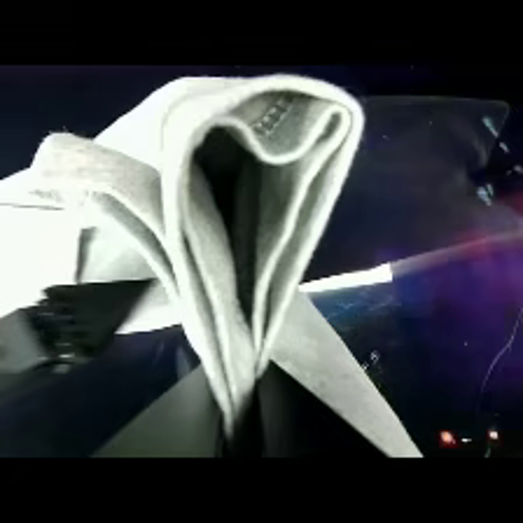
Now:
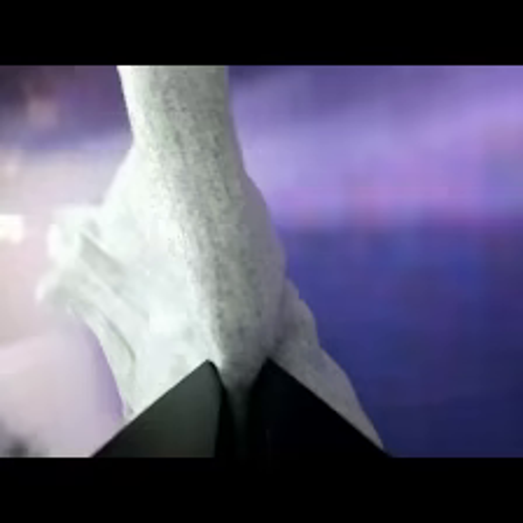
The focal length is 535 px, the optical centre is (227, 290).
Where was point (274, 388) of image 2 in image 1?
on the gripper
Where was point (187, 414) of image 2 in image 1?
on the gripper
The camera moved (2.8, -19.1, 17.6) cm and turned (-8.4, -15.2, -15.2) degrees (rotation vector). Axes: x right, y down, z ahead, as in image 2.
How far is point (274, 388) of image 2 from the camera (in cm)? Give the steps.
In image 1: it moves with the camera, so can't triangulate
Estimated depth: about 13.2 cm
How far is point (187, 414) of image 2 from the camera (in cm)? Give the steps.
In image 1: it moves with the camera, so can't triangulate
Estimated depth: about 11.5 cm
